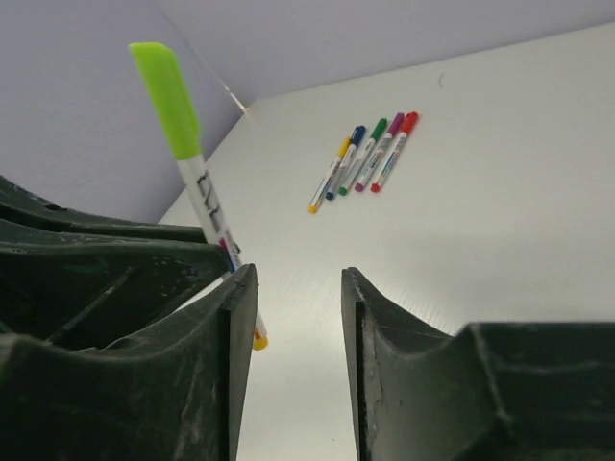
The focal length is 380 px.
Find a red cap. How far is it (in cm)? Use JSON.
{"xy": [410, 119], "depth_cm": 51.8}
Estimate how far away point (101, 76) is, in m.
0.70
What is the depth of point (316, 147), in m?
0.61
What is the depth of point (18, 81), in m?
0.61
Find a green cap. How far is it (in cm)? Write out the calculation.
Location: (155, 58)
Edge pixels: (153, 104), (186, 90)
Size in the image = sqrt((186 - 153)^2 + (104 - 90)^2) = 36 px
Physical size ≈ 1.3 cm
Distance from the camera = focal length * physical size / size in the image = 380 * 1.3 / 36 = 13.7 cm
